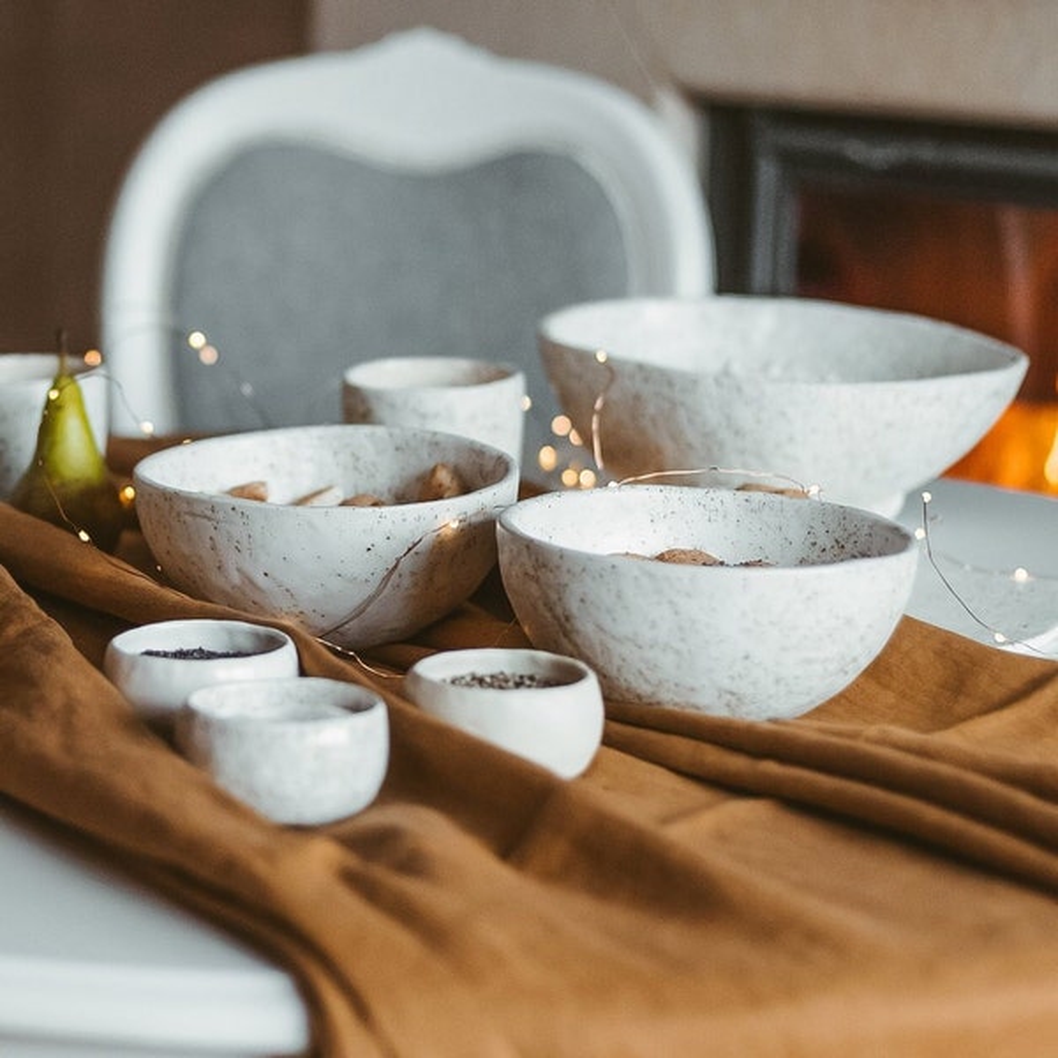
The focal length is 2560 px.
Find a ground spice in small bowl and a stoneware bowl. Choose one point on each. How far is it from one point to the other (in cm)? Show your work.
Ground spice in small bowl: at (503, 681), depth: about 105.9 cm
Stoneware bowl: at (778, 392), depth: about 127.7 cm
Gap in the image plane: about 18.8 cm
Depth gap = 127.7 - 105.9 = 21.8 cm
Straight-line distance = sqrt(gap in the image plane^2 + depth gap^2) = sqrt(18.8^2 + 21.8^2) = 28.8 cm
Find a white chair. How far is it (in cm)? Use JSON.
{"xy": [381, 230], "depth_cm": 208.1}
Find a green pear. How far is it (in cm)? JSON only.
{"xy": [69, 469], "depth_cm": 128.0}
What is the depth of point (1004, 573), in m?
1.300
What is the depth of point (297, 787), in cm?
98.9
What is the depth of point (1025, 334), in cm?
220.0
